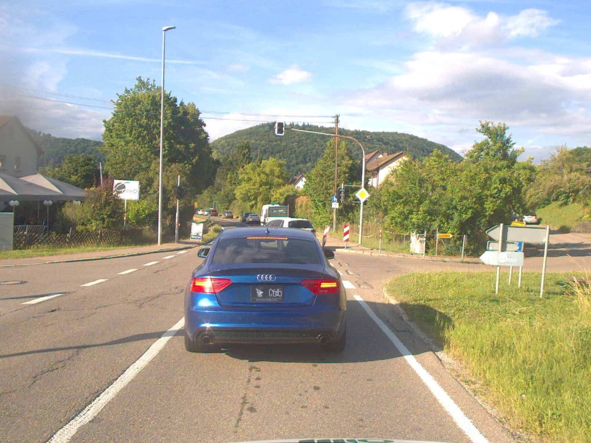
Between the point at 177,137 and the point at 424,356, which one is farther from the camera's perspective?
the point at 177,137

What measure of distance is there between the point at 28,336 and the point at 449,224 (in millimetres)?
23884

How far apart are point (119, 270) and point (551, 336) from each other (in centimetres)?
1389

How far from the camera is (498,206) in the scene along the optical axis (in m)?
28.2

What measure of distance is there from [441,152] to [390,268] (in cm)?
1244

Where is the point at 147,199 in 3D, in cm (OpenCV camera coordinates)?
(-1184, -170, 4836)

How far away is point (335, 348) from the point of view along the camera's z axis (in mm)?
6108

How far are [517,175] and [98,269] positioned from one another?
2081 centimetres

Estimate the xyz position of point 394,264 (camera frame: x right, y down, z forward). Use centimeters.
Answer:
(358, 150, 2150)

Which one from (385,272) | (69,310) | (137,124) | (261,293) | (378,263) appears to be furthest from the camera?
(137,124)

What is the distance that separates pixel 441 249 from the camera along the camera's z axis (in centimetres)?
2881

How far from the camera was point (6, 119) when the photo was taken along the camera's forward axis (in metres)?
53.4

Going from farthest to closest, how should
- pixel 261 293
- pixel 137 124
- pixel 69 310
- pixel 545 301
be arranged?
pixel 137 124 → pixel 545 301 → pixel 69 310 → pixel 261 293

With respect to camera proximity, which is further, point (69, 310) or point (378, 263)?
point (378, 263)

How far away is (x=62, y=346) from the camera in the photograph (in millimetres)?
7098

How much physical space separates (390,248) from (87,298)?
815 inches

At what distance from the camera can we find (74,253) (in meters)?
23.7

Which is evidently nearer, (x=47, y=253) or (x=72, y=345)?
(x=72, y=345)

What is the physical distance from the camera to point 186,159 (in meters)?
72.0

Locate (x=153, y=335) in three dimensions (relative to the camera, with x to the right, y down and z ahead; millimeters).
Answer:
(-1826, 1398, 7767)

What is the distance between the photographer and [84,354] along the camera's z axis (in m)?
6.77

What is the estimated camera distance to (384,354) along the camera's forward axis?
6800 millimetres

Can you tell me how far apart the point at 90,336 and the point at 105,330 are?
46cm
